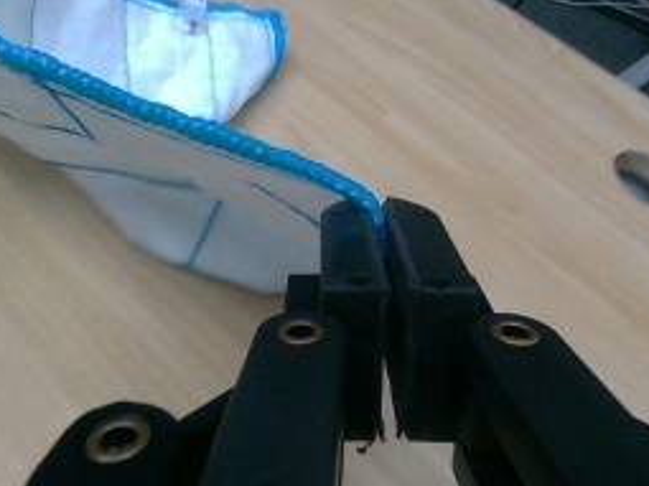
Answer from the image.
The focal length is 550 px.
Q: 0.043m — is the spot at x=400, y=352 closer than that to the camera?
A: No
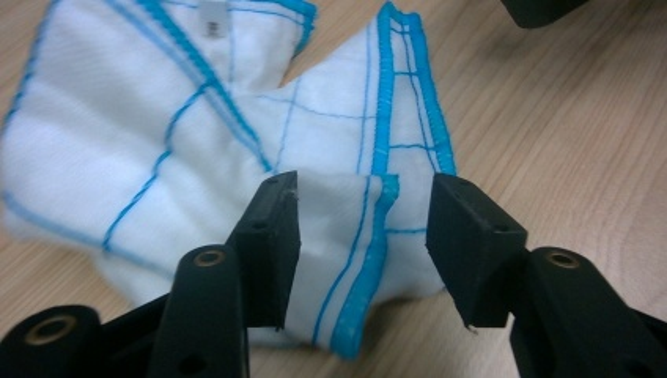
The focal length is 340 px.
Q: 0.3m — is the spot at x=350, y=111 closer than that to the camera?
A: Yes
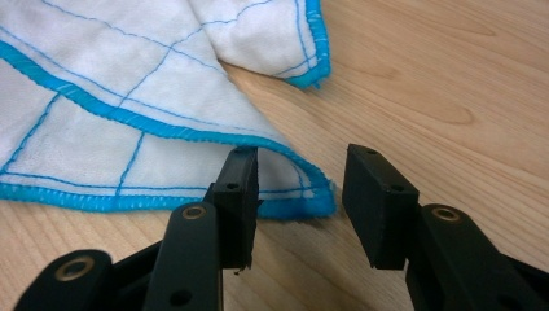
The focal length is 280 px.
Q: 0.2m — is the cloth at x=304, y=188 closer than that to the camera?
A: Yes
